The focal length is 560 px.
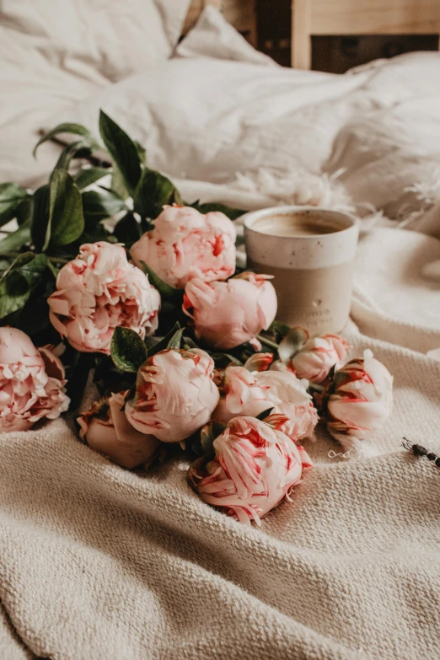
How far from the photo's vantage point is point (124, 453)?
1.23ft

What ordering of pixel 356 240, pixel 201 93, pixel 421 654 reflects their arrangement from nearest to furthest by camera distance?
pixel 421 654
pixel 356 240
pixel 201 93

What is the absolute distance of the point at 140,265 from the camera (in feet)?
1.44

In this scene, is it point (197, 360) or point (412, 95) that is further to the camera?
point (412, 95)

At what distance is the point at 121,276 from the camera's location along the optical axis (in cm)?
37

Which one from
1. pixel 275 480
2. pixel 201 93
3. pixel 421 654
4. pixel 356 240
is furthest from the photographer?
pixel 201 93

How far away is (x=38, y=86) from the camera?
3.20ft

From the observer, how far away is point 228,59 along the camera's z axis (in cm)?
119

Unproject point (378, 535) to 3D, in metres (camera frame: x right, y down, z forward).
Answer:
(0.10, 0.13, 0.34)

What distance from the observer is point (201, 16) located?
1249mm

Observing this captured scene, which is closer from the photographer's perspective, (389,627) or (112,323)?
(389,627)

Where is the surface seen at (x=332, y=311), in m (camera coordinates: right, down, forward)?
(0.11, -0.02, 0.53)

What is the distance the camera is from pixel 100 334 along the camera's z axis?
372 mm

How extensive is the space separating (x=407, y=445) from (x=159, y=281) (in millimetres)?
212

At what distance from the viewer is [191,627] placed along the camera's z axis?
0.96 ft

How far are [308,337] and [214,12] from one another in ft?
3.48

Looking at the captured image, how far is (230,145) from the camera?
34.6 inches

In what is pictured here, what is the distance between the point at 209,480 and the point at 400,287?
0.44 meters

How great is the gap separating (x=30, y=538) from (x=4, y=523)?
0.02 metres

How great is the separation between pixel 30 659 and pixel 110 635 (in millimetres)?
41

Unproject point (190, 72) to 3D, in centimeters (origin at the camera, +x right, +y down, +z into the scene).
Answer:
(-5, -46, 100)

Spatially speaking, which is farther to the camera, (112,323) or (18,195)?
(18,195)

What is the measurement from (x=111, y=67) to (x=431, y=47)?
0.96m
